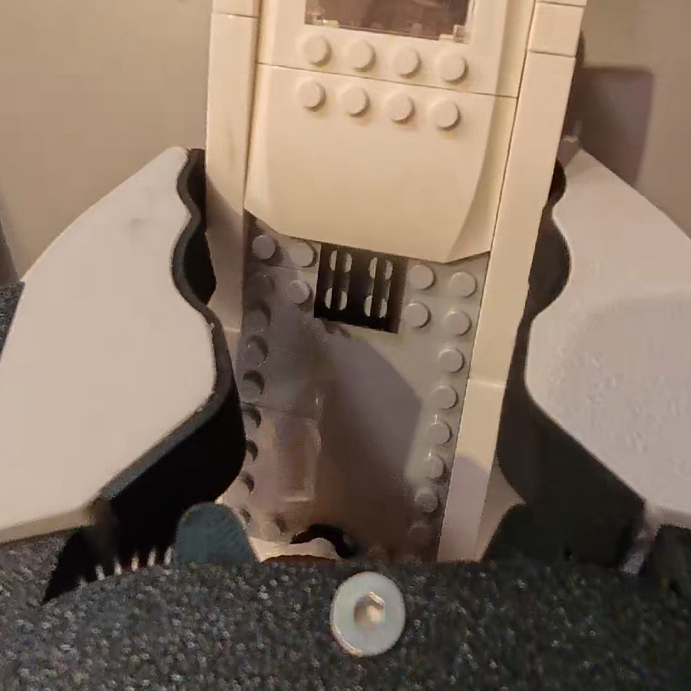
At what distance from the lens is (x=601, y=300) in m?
0.085

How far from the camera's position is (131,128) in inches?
9.55

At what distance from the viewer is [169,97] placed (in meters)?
0.234

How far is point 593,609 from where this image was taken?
0.056m

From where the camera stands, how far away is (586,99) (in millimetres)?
180

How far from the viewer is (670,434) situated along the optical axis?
71mm

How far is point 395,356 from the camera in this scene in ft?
0.415
